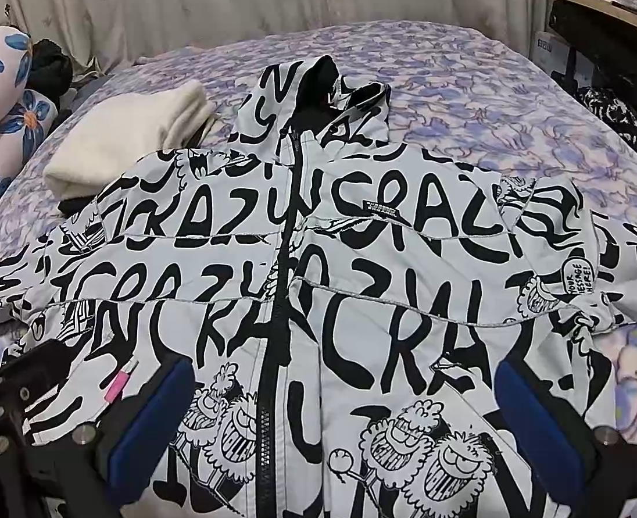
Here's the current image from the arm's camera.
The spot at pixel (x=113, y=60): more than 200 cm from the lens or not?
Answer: no
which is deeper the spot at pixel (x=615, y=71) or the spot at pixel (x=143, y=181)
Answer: The spot at pixel (x=615, y=71) is more distant.
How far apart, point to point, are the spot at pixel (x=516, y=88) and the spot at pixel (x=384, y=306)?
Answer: That's roughly 67.0 cm.
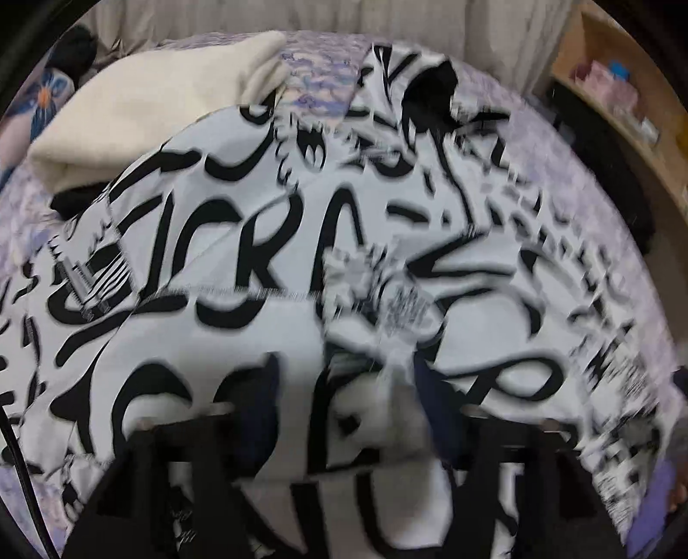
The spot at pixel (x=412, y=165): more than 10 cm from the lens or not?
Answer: yes
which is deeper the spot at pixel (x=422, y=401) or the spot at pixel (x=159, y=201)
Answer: The spot at pixel (x=159, y=201) is more distant.
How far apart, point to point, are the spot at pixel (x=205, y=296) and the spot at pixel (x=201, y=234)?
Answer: That's roughly 4.6 cm.
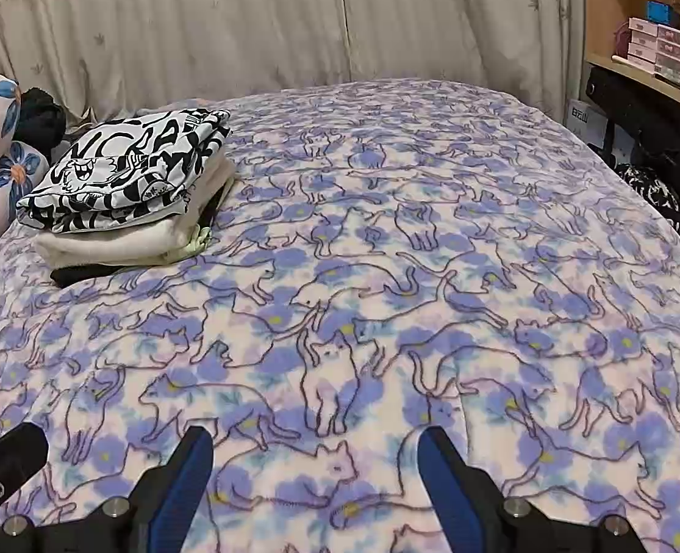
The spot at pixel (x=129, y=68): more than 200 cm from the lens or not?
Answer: no
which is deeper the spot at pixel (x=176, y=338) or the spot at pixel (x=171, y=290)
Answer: The spot at pixel (x=171, y=290) is more distant.
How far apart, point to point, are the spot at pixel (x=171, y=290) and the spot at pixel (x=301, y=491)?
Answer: That's roughly 30.6 cm.
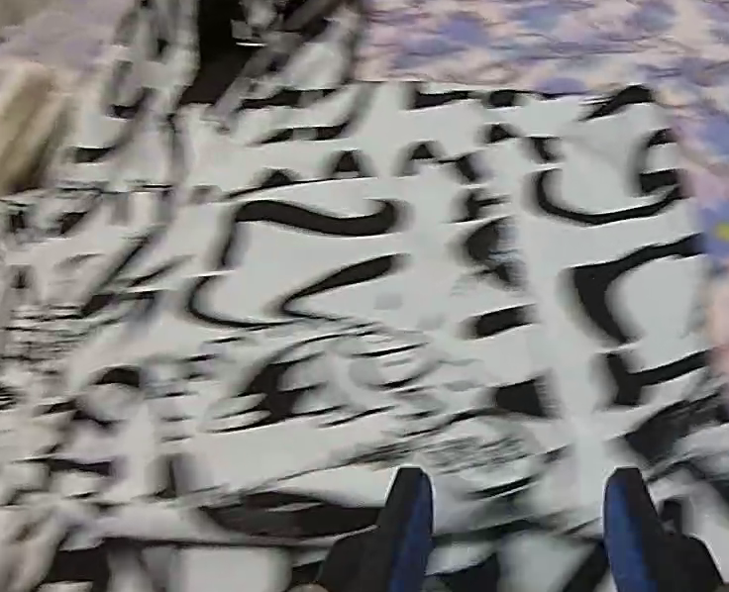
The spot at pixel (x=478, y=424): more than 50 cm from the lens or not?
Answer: no
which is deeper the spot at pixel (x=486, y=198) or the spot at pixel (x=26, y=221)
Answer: The spot at pixel (x=26, y=221) is more distant.
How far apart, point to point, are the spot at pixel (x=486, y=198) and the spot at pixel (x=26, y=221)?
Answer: That's roughly 37.7 cm.
